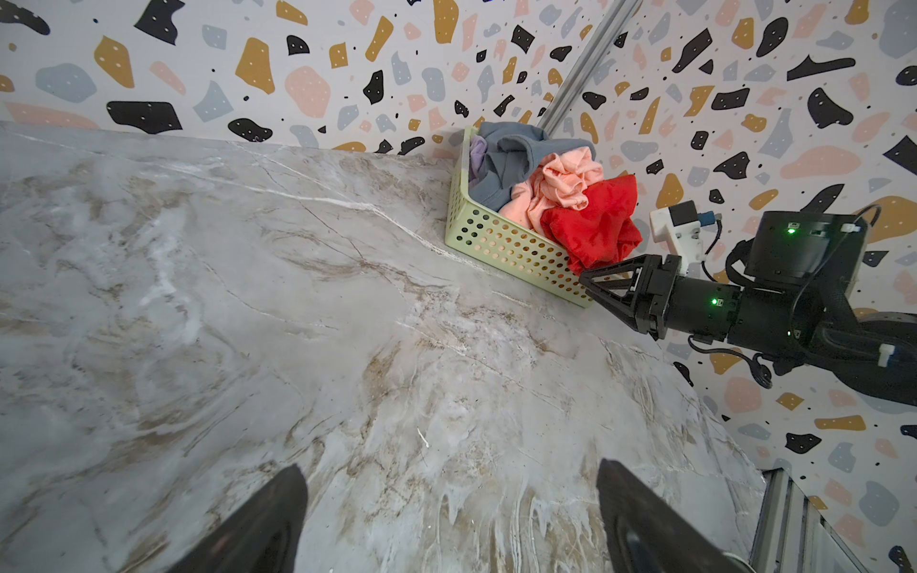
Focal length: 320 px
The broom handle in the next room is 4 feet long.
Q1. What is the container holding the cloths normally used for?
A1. Storage

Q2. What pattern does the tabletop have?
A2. Marble-like veins

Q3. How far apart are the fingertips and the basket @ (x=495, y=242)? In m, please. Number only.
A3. 0.378

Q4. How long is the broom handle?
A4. 4 feet

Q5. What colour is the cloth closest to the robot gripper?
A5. Red

